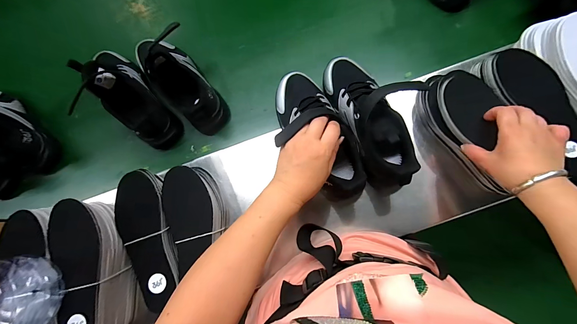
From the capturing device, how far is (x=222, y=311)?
25.9 centimetres

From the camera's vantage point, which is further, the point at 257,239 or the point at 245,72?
the point at 245,72

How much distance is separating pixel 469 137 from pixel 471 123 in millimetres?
20

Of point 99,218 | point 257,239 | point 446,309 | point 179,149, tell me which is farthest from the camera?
point 179,149

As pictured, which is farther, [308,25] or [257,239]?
[308,25]

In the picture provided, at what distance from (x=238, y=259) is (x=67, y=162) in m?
0.442

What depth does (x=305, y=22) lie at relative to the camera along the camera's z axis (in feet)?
1.736

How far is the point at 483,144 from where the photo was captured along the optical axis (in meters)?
0.359

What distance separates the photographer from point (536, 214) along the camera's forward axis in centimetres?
29.8

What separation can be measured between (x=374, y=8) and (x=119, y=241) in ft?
1.973

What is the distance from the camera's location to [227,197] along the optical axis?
45.1 cm

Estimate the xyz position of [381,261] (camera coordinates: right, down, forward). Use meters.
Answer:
(0.101, 0.109, 0.290)

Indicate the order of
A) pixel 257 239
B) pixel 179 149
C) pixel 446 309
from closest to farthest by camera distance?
pixel 446 309 < pixel 257 239 < pixel 179 149

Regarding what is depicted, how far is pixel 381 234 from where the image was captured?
0.400m

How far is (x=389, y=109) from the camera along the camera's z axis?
366 millimetres

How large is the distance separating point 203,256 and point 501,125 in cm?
38.9

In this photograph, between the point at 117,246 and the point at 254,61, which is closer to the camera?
the point at 117,246

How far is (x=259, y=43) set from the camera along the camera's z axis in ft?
1.743

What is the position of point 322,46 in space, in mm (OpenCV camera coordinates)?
(64, -222, 511)

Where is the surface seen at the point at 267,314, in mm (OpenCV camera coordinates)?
(-25, 180, 314)

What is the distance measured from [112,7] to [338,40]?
0.514 metres

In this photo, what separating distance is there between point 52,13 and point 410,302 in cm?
79.5

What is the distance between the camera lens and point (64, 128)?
0.504m
